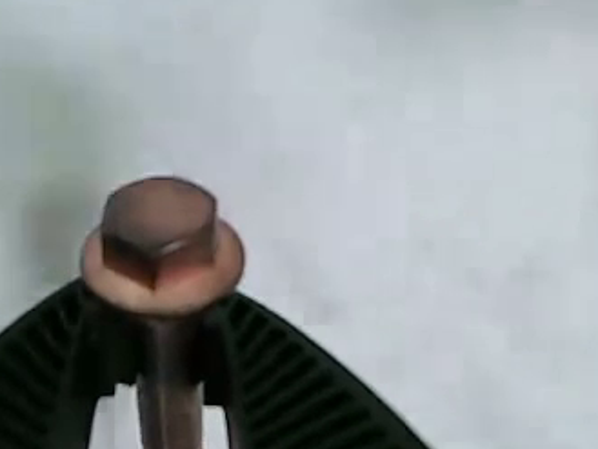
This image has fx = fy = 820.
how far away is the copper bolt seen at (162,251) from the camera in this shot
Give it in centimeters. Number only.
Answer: 11.0
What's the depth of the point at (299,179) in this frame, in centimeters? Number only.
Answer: 14.1
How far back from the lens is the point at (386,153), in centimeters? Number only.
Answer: 14.1
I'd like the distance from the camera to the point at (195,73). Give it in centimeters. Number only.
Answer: 13.0
